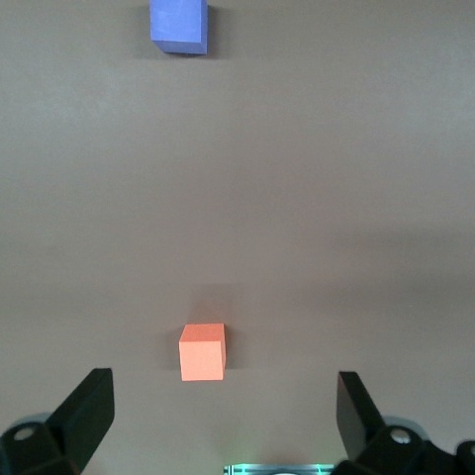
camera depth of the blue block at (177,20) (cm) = 44.0
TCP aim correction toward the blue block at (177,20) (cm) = 7.5 to the left and 27.9 up
